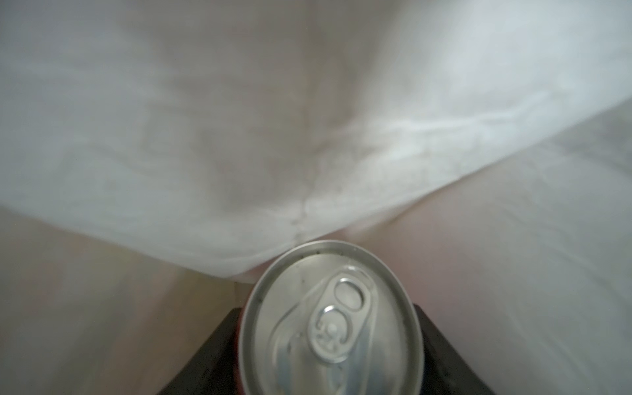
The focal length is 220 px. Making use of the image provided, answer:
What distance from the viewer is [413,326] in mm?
76

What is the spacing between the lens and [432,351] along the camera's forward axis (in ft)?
0.227

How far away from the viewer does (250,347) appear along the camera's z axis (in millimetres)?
62

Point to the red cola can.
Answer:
[329, 318]

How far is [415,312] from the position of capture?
0.237 ft

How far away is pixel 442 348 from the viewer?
0.069 m

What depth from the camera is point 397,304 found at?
0.072m
